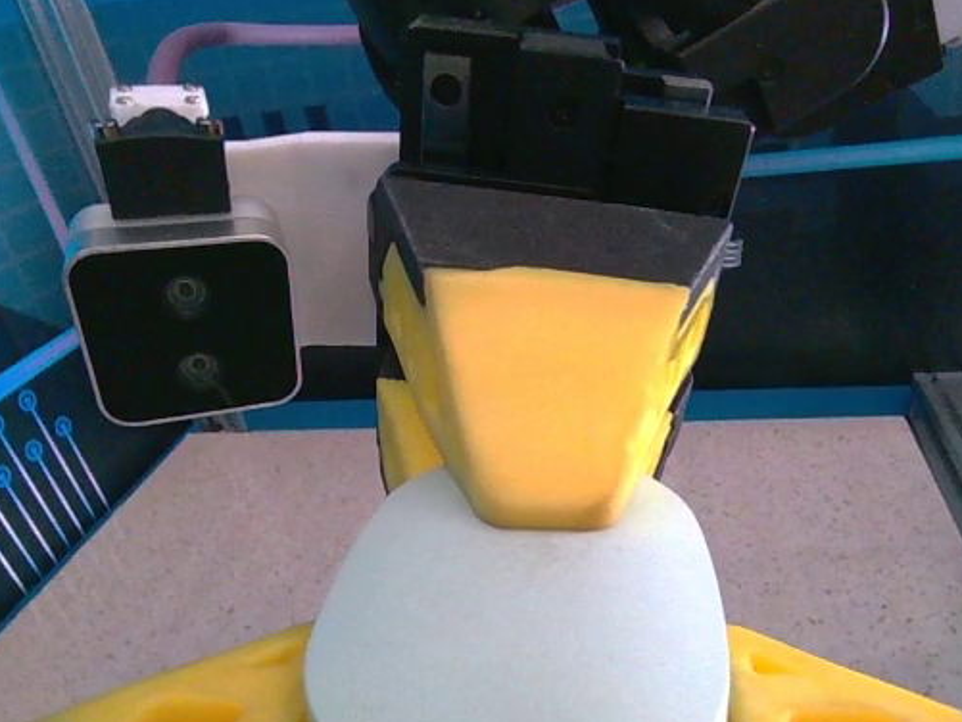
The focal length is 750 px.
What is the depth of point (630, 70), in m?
0.141
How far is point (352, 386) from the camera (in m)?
0.814
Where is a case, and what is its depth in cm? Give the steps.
Pixel: (521, 646)
Endpoints: (306, 662), (728, 662)
Span in pixels = 728 - 306 = 422 px
Physical span ~ 3.6 cm
Distance = focal length * physical span / span in pixels = 750 * 3.6 / 422 = 6.4 cm
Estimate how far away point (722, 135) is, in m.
0.129
